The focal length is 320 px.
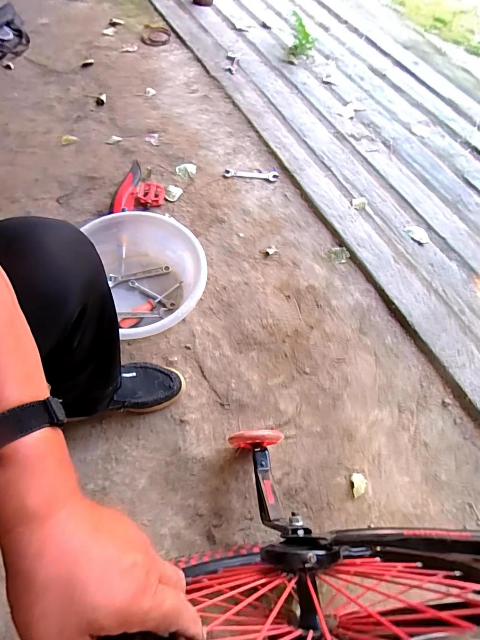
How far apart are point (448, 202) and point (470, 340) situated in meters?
0.489

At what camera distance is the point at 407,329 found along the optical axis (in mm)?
864

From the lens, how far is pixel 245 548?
59.6 centimetres

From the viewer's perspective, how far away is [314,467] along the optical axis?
722 mm

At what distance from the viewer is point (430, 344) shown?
840 millimetres

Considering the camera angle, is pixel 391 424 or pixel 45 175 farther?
pixel 45 175

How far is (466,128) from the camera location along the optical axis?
3.980 feet

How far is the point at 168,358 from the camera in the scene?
76.5cm

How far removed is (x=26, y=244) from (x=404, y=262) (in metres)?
0.929

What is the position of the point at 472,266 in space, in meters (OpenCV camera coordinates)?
(0.654, -0.154, 0.975)

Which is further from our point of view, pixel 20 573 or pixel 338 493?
pixel 338 493

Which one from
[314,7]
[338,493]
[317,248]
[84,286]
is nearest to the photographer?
[84,286]

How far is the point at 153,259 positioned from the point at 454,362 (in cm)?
80.6

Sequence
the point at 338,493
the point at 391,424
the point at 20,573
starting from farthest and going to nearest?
the point at 391,424 > the point at 338,493 > the point at 20,573

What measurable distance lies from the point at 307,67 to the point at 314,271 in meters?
0.949

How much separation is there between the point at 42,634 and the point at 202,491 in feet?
1.652

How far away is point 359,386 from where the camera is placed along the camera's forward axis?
31.53 inches

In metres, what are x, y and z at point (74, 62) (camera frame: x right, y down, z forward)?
(-0.703, -1.088, 1.274)

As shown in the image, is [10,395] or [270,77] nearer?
[10,395]

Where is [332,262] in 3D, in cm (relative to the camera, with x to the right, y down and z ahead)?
(25.8, -16.4, 94.6)

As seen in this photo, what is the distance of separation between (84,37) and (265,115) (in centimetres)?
93.3

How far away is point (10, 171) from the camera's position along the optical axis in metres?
0.939

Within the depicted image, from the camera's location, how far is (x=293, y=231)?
0.973 meters
